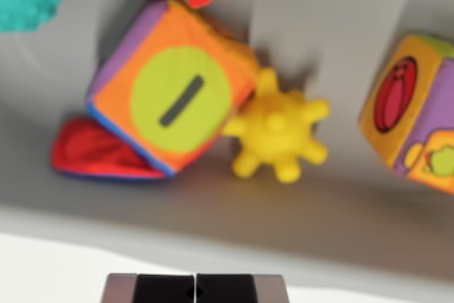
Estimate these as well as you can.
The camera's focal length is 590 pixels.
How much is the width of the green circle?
The width of the green circle is 2.2 inches.

